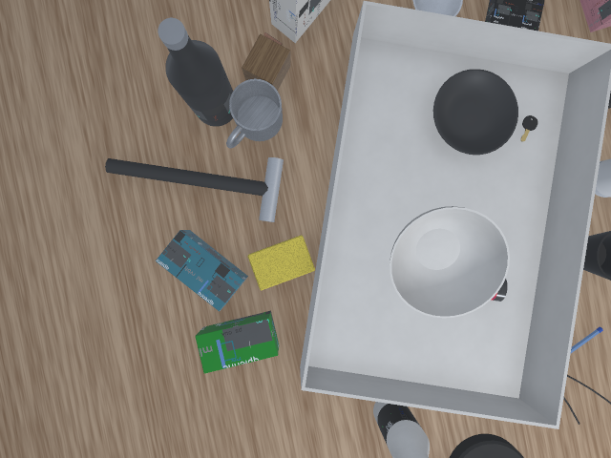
camera depth of the mug seen at (x=255, y=112)	32.2 inches
depth at the box seen at (x=237, y=342)	29.4 inches
lens-to-spot at (x=92, y=357) distance	31.9 inches
spatial distance the bowl seen at (x=475, y=112) to the block seen at (x=267, y=62)	14.8 inches
